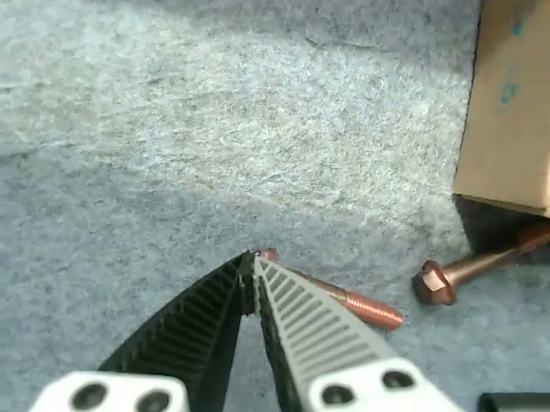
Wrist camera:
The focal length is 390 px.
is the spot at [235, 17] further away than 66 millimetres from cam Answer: Yes
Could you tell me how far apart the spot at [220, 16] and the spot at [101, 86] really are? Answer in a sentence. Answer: The Euclidean distance from the spot at [220, 16] to the spot at [101, 86] measures 54 millimetres.
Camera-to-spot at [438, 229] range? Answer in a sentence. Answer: From the lens, the spot at [438, 229] is about 171 millimetres away.
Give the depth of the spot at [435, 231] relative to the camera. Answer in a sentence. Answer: Seen from the camera, the spot at [435, 231] lies at a depth of 171 millimetres.
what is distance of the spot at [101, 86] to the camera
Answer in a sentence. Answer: The spot at [101, 86] sits 152 millimetres from the camera.
